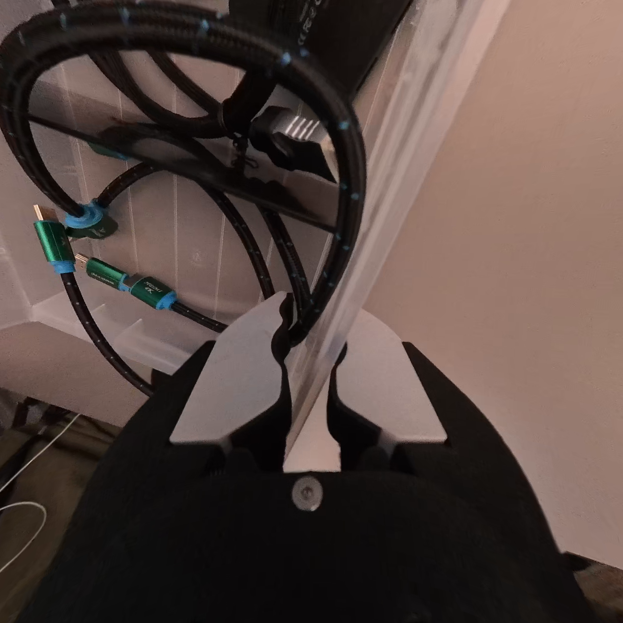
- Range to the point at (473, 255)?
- 14.8 centimetres
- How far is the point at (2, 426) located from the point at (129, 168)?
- 58.3 centimetres
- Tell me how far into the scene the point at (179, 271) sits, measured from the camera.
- 20.0 centimetres
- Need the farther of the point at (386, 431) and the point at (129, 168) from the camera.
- the point at (129, 168)
